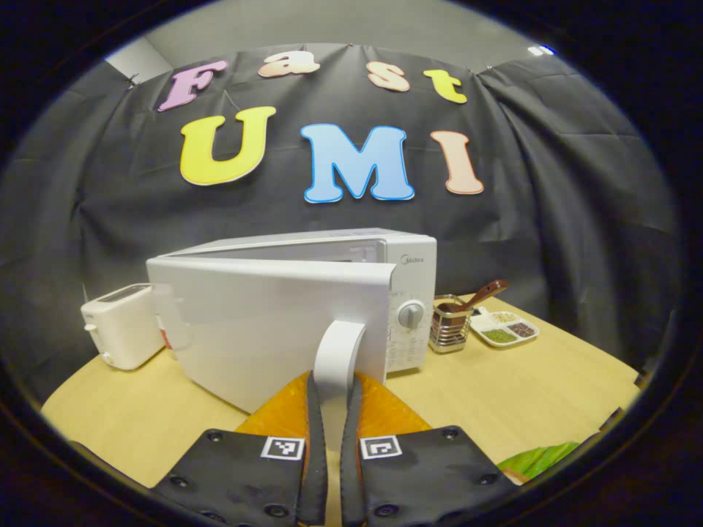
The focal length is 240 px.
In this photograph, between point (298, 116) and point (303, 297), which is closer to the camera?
point (303, 297)

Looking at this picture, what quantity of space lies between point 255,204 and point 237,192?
0.245 ft

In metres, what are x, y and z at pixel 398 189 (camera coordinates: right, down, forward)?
(0.158, -0.273, 0.724)

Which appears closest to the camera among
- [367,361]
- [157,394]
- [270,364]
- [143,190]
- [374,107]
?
[367,361]

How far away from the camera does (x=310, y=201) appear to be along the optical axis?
684 mm

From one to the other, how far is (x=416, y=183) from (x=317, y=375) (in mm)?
762

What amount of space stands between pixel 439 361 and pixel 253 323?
1.320 ft

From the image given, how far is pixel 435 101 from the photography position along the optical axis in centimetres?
72.1

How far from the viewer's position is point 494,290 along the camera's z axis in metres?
0.36

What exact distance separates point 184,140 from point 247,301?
822mm

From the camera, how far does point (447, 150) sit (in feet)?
2.45

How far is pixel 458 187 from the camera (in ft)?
2.48

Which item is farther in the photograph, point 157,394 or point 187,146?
point 187,146

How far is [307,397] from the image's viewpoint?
0.10m

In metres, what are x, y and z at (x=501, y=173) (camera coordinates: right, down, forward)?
(0.648, -0.436, 0.783)

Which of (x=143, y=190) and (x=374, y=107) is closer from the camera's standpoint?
(x=143, y=190)

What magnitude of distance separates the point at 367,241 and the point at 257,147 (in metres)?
0.58

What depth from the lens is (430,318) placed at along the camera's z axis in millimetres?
363

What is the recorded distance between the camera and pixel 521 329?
0.46m

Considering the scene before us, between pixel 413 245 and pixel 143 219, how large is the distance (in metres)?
0.82

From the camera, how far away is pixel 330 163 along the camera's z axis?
0.68m

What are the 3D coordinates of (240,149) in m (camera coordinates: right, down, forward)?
(-0.347, -0.421, 0.610)

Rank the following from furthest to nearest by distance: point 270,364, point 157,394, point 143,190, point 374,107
point 374,107, point 143,190, point 157,394, point 270,364
